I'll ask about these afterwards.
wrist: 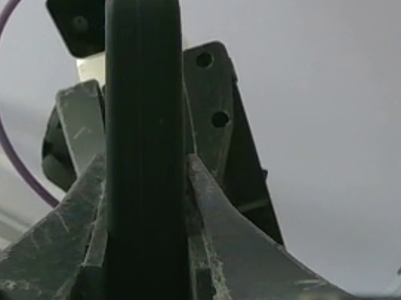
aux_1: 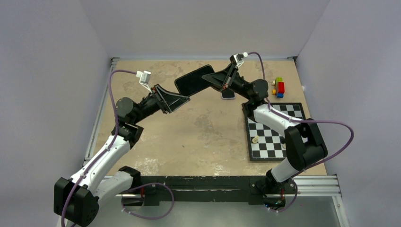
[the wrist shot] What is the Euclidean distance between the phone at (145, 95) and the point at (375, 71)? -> approximately 27.0 inches
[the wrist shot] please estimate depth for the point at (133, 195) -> approximately 4.0 inches
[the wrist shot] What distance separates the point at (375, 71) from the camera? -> approximately 29.8 inches
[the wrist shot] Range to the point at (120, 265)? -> approximately 3.9 inches
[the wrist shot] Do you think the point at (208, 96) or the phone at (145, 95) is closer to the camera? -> the phone at (145, 95)
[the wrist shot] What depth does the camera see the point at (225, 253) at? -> approximately 3.8 inches
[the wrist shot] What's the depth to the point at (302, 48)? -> approximately 30.0 inches
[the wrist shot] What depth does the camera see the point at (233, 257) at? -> approximately 3.7 inches
